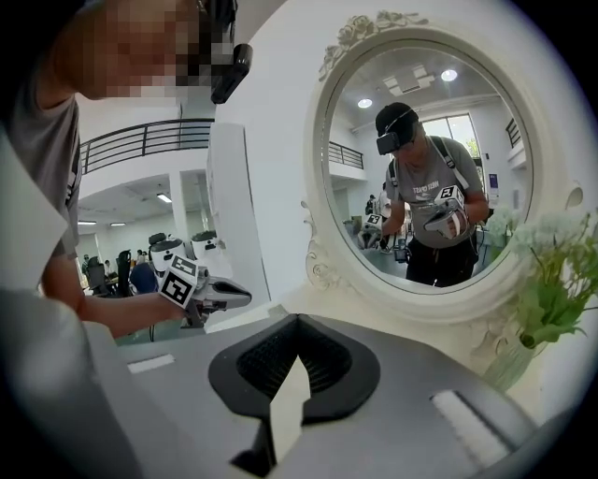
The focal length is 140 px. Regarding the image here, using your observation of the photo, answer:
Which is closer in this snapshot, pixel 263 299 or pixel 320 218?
pixel 320 218

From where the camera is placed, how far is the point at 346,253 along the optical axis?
0.375 meters

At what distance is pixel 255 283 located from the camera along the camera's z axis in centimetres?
107.6

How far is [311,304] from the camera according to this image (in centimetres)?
48.2

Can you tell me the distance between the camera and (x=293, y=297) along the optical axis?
525 mm

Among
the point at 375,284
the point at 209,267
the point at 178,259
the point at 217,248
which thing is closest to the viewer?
the point at 178,259

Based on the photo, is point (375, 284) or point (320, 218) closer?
point (375, 284)

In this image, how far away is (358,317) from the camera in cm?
35.8

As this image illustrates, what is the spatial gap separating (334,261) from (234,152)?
40.45 inches

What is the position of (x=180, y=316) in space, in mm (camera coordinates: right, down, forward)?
(-250, 162, 221)

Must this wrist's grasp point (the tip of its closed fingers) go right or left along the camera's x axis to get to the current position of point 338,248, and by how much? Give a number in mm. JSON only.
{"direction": "right", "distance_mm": 115}

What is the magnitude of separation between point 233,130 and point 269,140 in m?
0.559

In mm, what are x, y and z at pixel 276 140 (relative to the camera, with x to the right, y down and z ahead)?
(-105, -437, 544)

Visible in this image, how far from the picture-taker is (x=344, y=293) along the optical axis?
0.399 metres

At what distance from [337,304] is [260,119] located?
962mm

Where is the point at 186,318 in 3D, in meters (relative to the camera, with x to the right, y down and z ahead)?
(-0.245, 0.171, 0.231)

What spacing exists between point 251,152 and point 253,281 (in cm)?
94.3

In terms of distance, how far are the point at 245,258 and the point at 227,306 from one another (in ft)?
2.563

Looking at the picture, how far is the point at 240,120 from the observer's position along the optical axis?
2.957 feet

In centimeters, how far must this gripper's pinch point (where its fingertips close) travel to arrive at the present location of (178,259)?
25.2

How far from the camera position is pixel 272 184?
653 mm

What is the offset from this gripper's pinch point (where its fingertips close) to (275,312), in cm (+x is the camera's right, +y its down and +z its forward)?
(-8.0, 20.6, 35.4)

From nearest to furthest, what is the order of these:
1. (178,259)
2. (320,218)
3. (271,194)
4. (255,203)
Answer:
(178,259)
(320,218)
(271,194)
(255,203)

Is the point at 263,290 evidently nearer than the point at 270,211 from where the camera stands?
No

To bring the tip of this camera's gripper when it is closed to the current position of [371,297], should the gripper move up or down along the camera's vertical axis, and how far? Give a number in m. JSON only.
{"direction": "down", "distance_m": 0.093}

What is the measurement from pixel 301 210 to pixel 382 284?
352 millimetres

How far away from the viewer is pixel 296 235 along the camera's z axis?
56.3 centimetres
